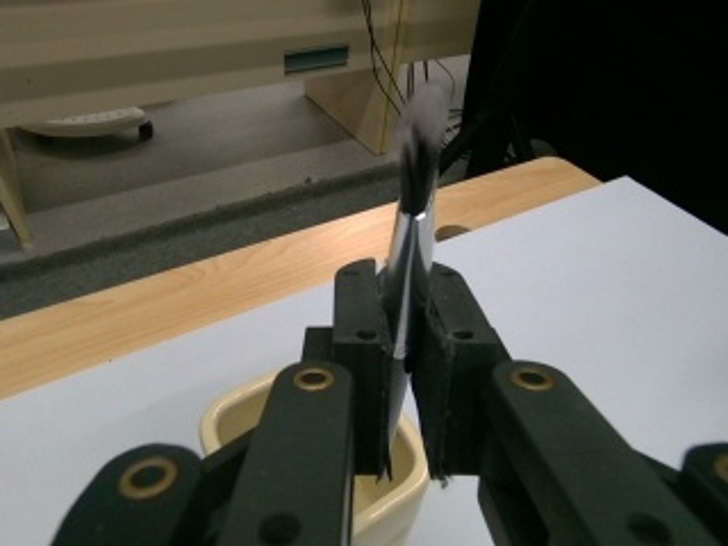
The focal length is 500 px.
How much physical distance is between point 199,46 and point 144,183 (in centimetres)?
49.0

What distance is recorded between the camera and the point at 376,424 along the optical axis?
0.08 metres

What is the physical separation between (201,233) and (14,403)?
110.4 centimetres

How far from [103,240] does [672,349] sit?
52.47 inches

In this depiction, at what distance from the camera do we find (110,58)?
1147mm

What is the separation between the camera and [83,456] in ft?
0.97

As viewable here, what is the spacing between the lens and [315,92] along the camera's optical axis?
6.560ft

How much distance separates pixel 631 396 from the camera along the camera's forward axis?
37.0 cm

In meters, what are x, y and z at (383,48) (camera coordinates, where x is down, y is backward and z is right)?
(-0.691, -1.523, 0.058)

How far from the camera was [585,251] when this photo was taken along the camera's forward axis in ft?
1.61

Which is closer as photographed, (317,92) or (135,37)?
(135,37)

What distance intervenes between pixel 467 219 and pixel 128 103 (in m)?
1.06

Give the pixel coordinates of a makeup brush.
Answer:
(412, 214)

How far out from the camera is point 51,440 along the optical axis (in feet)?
0.98

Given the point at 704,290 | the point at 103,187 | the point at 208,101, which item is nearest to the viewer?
the point at 704,290

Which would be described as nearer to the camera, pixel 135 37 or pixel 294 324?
pixel 294 324

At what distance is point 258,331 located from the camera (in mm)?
380

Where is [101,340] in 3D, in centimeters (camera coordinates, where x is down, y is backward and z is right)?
(5.3, -38.2, -20.9)
